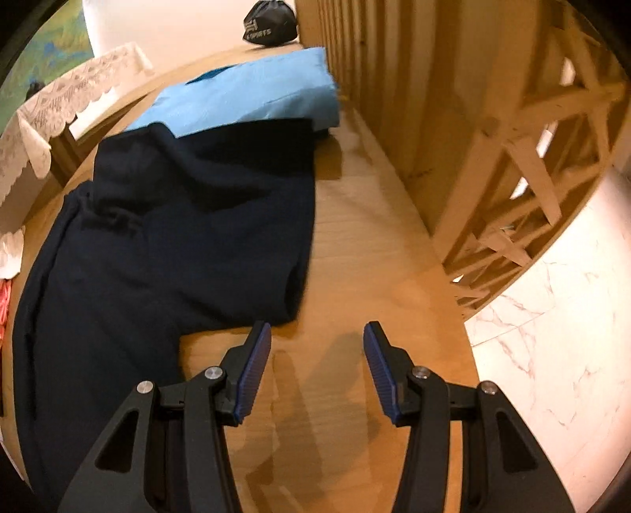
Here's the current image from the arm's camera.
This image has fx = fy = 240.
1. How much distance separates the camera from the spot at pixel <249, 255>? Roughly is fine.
16 cm
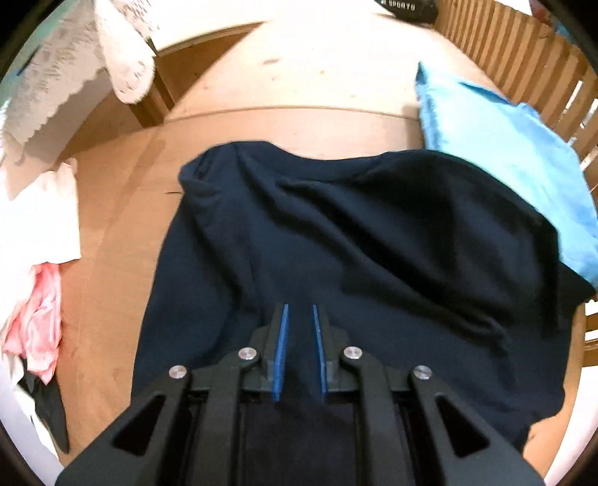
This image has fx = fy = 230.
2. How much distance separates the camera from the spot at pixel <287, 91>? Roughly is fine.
29 cm
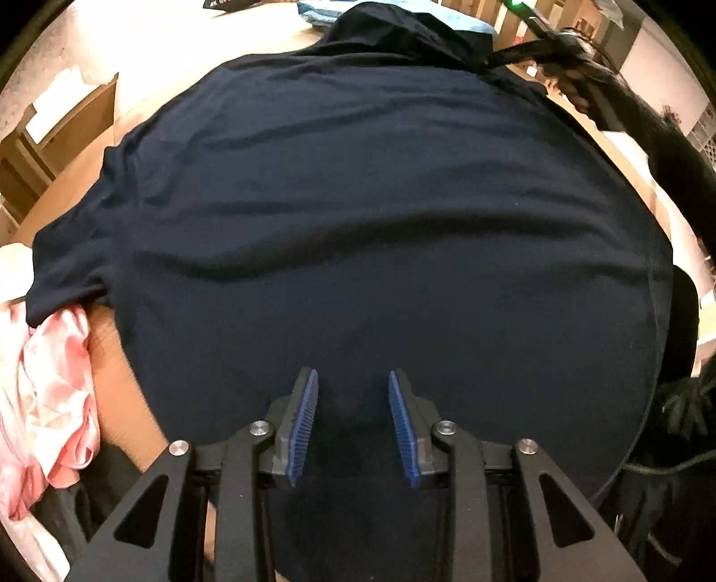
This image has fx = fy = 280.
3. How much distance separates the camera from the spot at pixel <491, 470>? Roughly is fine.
6 cm
